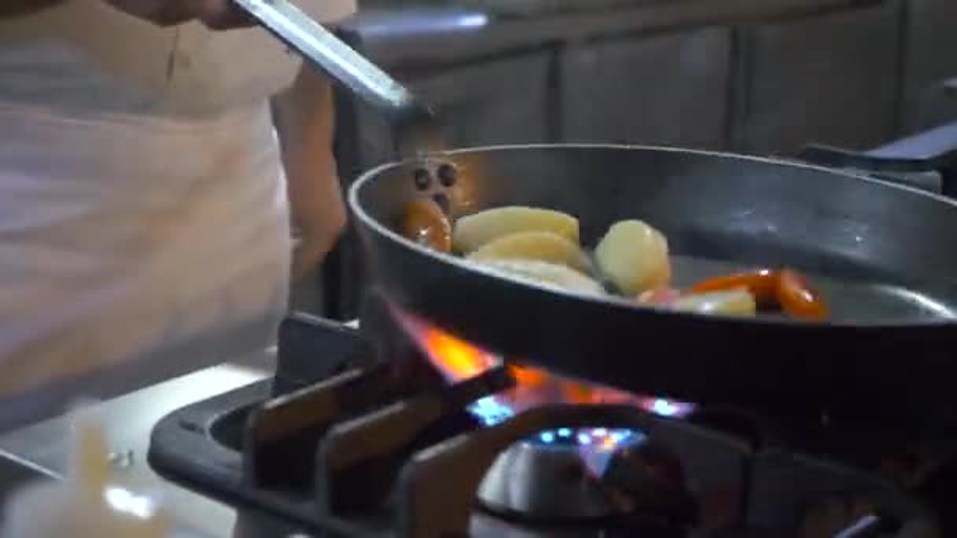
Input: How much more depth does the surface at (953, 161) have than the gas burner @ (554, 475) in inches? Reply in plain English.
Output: Estimated 15.9 inches.
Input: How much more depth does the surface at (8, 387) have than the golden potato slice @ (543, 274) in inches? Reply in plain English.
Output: Estimated 8.9 inches.
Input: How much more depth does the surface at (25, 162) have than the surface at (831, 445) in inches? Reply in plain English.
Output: Estimated 13.7 inches.
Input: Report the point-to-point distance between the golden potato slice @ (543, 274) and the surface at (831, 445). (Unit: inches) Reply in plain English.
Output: The distance is about 6.3 inches.
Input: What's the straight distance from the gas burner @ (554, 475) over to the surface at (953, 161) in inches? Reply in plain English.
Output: 19.0 inches
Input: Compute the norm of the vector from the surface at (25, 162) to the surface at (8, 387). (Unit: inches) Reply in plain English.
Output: Close to 4.6 inches.
